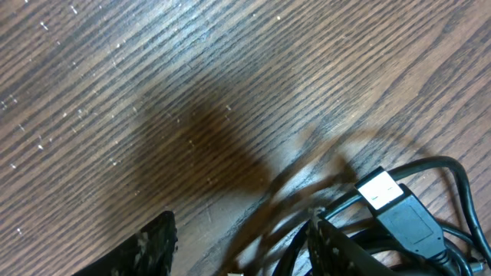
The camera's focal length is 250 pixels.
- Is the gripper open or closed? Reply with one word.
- Open
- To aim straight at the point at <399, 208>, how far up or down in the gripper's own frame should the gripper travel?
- 0.4 inches up relative to the gripper axis.
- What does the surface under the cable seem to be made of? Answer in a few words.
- Wood or wood-effect laminate
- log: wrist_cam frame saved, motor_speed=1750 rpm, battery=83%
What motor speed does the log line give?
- The log line gives a motor speed of 1750 rpm.
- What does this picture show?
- It shows a brown wood-grain surface with shadows on it, a bundle of black cable with a dark rectangular piece at the lower right, and black gripper fingers at the bottom edge.
